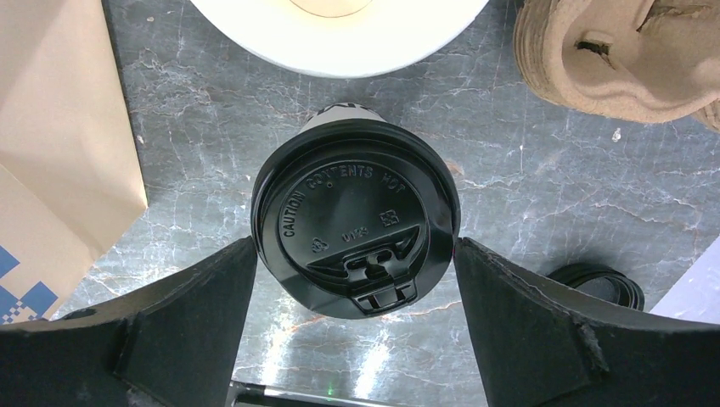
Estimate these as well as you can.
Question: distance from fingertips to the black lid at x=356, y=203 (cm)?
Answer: The gap is 2.0 cm.

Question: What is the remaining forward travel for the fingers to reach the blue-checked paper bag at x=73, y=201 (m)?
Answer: Estimated 0.046 m.

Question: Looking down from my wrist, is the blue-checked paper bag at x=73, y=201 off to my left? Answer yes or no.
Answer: Yes

